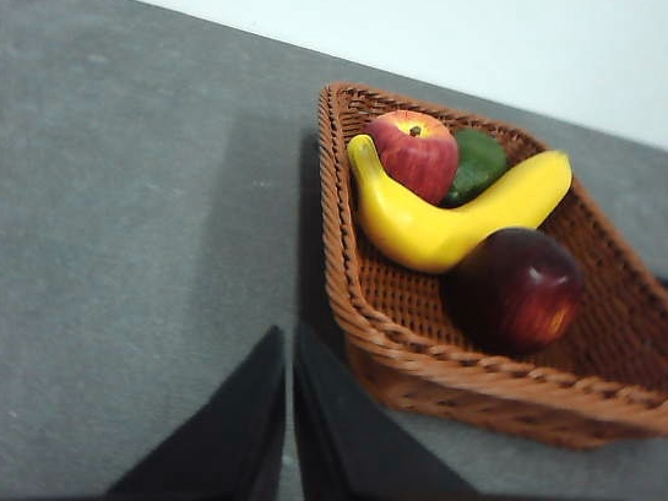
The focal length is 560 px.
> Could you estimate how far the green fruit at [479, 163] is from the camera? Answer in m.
Around 0.397 m.
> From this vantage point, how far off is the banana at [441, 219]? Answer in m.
0.324 m from the camera.
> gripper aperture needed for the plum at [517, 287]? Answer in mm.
Probably around 69 mm.
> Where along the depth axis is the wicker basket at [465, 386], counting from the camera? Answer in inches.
It's 8.5 in away.
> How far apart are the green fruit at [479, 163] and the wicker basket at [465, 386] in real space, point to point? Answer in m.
I get 0.219 m.
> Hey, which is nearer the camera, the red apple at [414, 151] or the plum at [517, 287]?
That's the plum.
